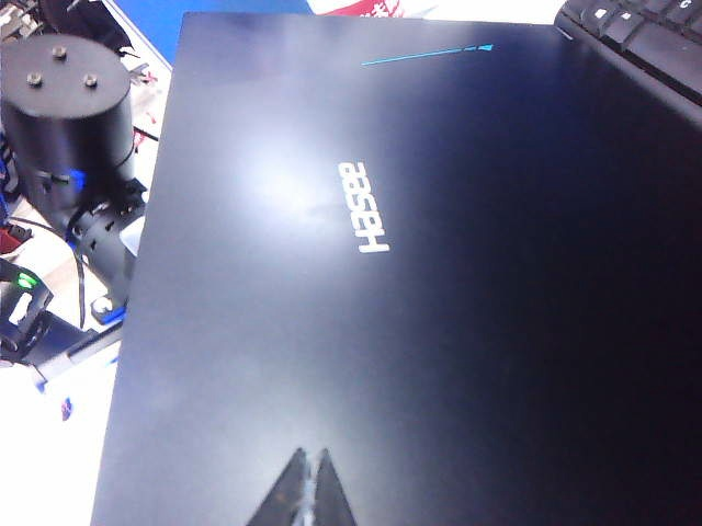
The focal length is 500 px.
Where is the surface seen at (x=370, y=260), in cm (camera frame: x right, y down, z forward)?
(0.4, 0.0, 17.0)

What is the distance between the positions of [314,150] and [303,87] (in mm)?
51

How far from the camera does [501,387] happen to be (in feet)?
0.470

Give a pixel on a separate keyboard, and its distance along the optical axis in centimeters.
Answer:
[648,33], 28.5 centimeters

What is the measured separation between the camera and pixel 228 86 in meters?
0.229

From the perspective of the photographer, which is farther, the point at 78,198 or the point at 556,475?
the point at 78,198

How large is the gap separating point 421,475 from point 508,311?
0.064m

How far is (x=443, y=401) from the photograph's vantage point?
13.8cm

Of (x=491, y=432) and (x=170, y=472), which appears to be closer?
(x=170, y=472)

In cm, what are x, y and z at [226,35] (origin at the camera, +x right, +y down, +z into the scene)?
(-6.8, -11.7, 25.9)

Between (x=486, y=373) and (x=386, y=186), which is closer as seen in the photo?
(x=486, y=373)

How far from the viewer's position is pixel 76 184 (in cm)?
26.4

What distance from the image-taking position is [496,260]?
0.177 m

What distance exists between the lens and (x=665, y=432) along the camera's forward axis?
0.465 ft

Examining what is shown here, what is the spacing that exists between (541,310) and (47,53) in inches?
10.03

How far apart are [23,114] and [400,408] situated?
21.5 centimetres

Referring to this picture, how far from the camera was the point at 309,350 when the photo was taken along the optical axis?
143mm

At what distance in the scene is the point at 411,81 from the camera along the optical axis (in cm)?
25.5
